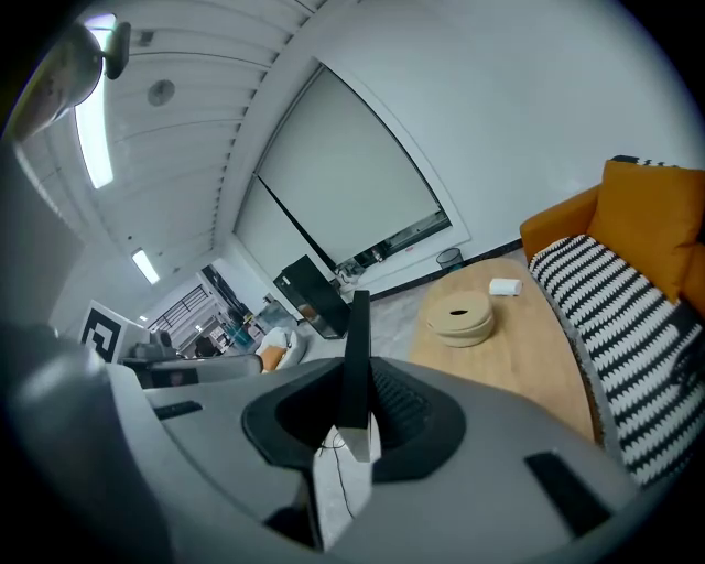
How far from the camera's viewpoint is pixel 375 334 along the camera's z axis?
63.39 inches

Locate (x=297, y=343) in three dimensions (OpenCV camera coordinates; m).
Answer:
(-0.829, 0.916, 2.189)

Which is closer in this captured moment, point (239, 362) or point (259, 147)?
point (239, 362)

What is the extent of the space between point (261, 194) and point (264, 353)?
2432mm

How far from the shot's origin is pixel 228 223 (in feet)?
8.920

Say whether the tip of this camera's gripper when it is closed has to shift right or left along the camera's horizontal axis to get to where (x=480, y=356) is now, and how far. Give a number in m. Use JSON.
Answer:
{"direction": "right", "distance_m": 0.369}

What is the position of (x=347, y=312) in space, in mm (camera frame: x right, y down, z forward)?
(-116, 431, 2081)

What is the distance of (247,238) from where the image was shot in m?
3.040

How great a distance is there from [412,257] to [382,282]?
499mm

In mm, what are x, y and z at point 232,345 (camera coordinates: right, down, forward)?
(-4382, 2374, 4862)

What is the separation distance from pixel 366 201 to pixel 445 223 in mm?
859

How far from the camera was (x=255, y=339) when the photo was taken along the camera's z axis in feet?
12.368

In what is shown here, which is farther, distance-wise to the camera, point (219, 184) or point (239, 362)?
point (219, 184)

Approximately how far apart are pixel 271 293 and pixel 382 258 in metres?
2.702

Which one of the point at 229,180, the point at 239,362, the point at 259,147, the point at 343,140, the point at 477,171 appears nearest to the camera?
the point at 239,362

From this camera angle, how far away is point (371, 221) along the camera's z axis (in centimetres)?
178.2

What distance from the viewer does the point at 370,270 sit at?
6.957ft

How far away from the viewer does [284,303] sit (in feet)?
11.378

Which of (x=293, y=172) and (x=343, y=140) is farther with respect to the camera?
(x=293, y=172)

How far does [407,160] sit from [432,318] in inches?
54.60

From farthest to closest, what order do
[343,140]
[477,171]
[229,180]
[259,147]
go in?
[229,180]
[259,147]
[343,140]
[477,171]

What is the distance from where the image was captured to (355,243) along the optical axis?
6.821 feet

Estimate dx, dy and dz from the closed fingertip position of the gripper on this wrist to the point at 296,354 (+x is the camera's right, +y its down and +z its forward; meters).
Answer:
(-0.812, 0.985, 1.982)

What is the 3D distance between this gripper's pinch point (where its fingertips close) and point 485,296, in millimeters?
515

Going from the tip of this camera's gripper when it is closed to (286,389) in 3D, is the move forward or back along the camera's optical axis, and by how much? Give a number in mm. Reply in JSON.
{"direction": "back", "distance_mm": 47}

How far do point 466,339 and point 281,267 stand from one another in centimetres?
319.8

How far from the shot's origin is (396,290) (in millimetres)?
1975
